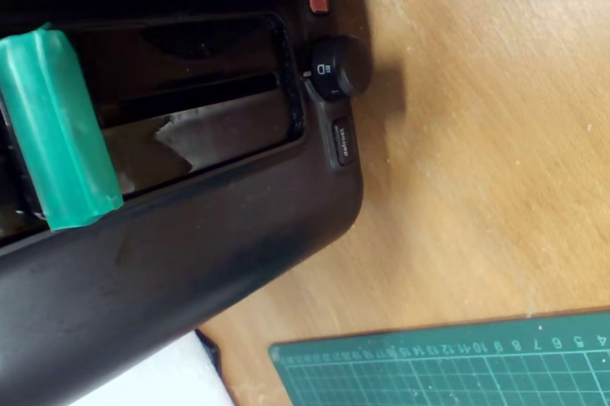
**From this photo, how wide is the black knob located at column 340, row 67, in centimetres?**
3.8 centimetres

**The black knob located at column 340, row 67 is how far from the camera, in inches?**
10.6 inches

